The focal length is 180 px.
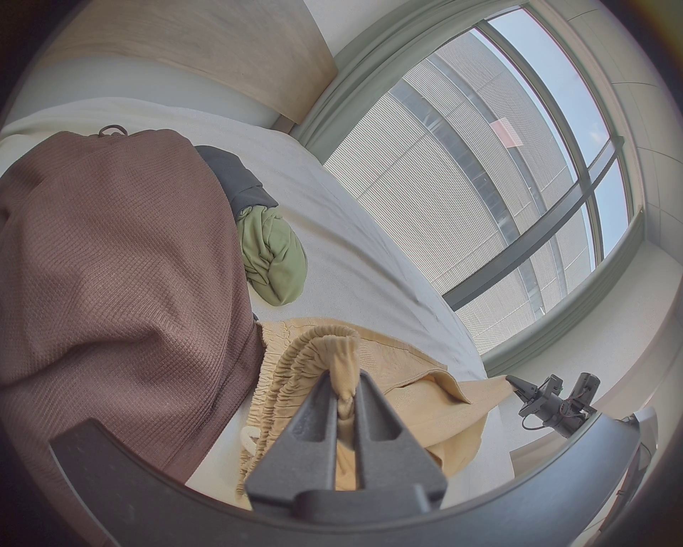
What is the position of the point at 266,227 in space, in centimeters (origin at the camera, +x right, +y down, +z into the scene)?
(-8.7, -5.4, 20.2)

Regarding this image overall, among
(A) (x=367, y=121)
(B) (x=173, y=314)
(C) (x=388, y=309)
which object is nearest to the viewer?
(B) (x=173, y=314)

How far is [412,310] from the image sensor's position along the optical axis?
53.5 cm

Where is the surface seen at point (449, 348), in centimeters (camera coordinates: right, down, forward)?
(39.7, 27.3, 59.4)

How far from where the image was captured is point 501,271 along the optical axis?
3.516 ft

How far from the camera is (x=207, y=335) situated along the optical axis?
4.16 inches

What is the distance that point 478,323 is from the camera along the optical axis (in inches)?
51.92

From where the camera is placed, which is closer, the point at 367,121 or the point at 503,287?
the point at 367,121

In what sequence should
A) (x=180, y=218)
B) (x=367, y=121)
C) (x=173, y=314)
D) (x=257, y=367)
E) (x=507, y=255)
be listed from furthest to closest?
(x=507, y=255)
(x=367, y=121)
(x=257, y=367)
(x=180, y=218)
(x=173, y=314)

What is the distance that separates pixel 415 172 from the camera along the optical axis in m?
1.010

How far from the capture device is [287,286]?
202 millimetres

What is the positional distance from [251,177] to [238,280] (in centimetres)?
15.9

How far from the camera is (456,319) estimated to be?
3.656 ft

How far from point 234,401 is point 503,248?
5.555 feet

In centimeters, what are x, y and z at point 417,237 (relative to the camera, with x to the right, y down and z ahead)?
(52.5, -25.6, 121.9)

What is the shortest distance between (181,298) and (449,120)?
1.410 meters

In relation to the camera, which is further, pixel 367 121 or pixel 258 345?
pixel 367 121

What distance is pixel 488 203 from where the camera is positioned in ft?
3.293

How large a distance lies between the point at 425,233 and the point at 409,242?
0.131 meters

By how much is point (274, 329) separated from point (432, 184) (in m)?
1.236

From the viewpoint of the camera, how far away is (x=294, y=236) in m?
0.243

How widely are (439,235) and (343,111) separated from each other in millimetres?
987
